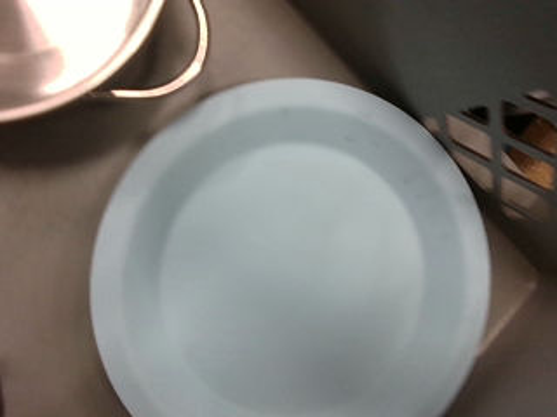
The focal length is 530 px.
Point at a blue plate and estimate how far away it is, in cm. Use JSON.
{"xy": [279, 252], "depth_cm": 22.5}
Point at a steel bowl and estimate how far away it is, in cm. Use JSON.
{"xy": [70, 49], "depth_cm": 20.3}
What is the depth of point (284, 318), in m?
0.227
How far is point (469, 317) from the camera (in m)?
0.234
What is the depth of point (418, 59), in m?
0.190
